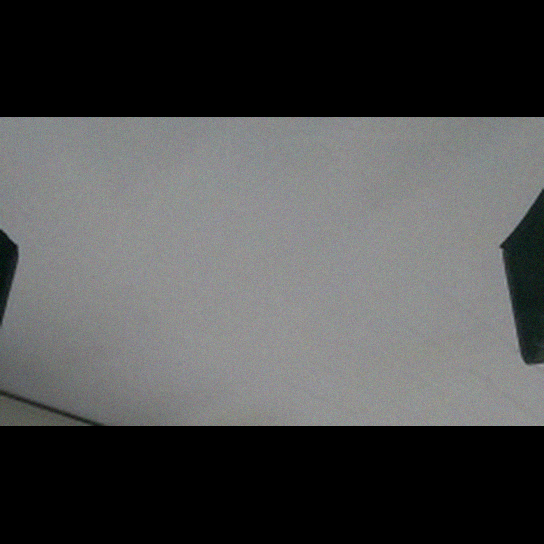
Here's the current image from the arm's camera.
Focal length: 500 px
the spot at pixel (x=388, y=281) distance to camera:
23.6cm.
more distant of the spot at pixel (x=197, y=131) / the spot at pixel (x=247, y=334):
The spot at pixel (x=247, y=334).
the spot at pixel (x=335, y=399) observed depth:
33.0cm.
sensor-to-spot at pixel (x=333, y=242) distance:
21.9cm.
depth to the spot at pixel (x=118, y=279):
24.9cm.
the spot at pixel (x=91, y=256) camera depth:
23.8cm.
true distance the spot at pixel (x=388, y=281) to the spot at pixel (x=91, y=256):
14.0cm.
